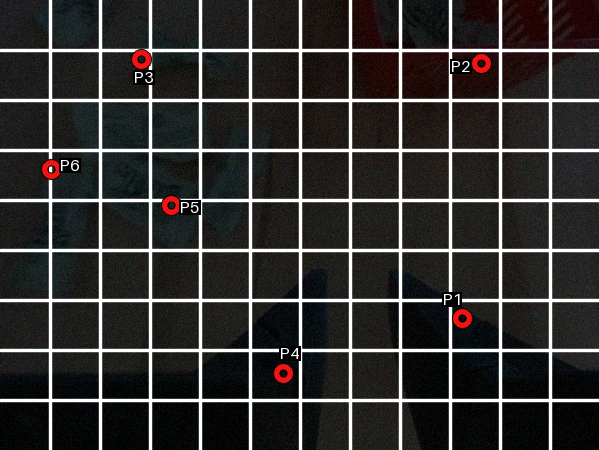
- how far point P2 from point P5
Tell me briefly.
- roughly 153 mm
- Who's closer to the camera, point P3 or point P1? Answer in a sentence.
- That's point P1.
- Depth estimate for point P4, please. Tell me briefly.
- 56 mm from the camera.
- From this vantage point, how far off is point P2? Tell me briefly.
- Depth: 176 mm.
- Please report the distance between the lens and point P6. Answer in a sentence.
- It's roughly 193 mm from the lens.
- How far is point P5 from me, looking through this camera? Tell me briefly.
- Looks like 187 mm.
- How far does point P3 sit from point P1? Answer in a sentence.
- That's roughly 195 mm.
